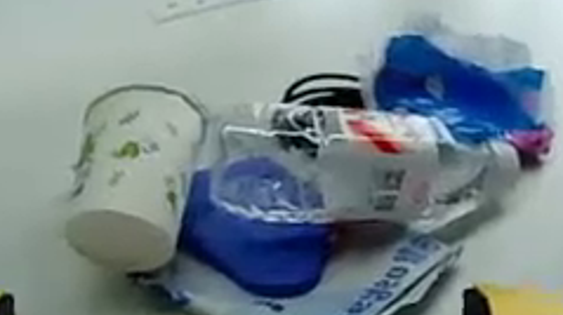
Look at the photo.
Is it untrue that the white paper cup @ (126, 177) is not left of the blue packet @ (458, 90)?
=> yes
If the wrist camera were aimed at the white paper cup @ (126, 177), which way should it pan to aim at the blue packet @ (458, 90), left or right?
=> right
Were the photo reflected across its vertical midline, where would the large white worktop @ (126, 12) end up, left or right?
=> right
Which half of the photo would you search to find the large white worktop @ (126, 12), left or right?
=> left
